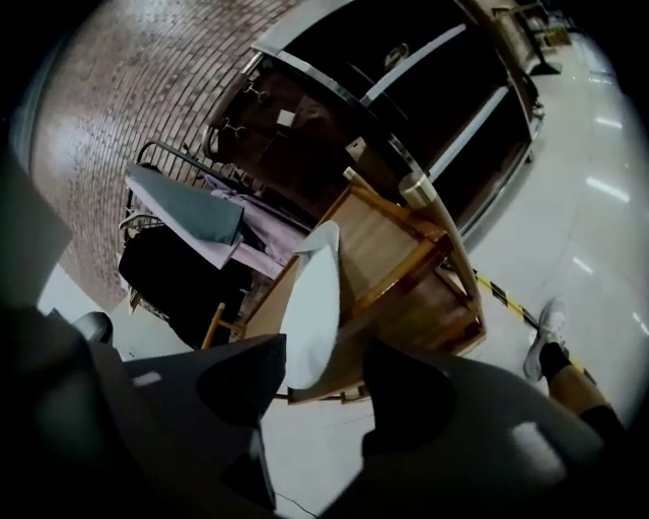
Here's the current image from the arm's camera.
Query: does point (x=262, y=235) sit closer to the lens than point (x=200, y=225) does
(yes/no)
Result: no
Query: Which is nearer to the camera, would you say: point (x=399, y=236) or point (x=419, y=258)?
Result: point (x=419, y=258)
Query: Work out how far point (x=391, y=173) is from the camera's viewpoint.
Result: 383 millimetres
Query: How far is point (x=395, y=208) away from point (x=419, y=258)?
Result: 74 millimetres
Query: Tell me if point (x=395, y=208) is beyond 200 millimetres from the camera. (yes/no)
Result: no
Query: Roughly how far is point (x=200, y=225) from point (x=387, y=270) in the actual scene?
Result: 455 millimetres
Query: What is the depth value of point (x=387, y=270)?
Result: 137 millimetres
